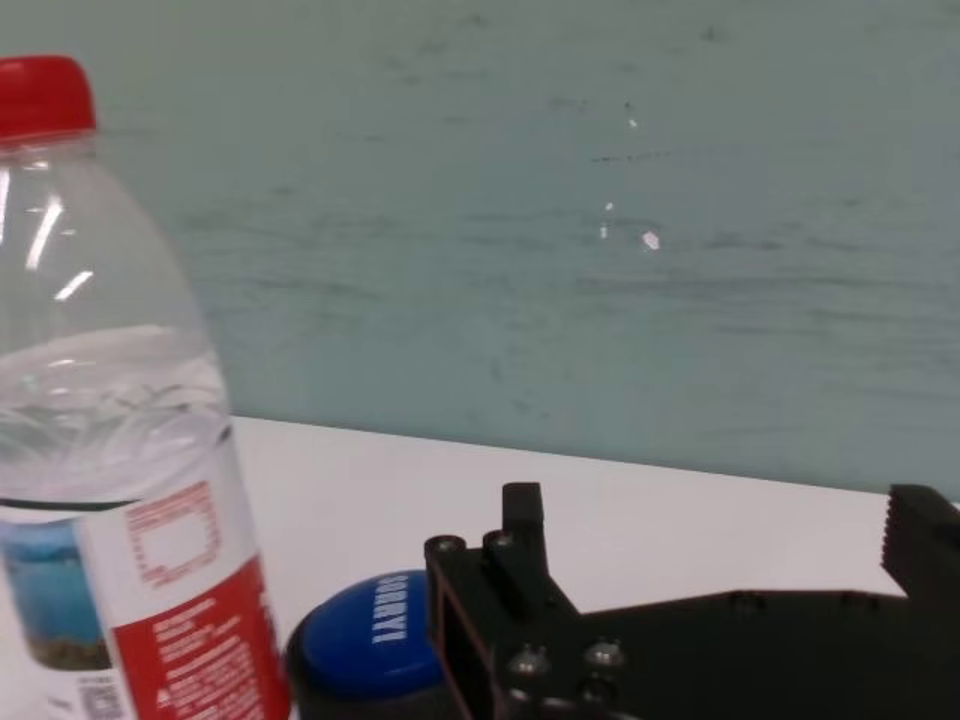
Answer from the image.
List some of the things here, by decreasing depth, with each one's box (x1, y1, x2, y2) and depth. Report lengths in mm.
blue push button: [300, 570, 442, 700], 293 mm
clear plastic water bottle: [0, 57, 290, 720], 221 mm

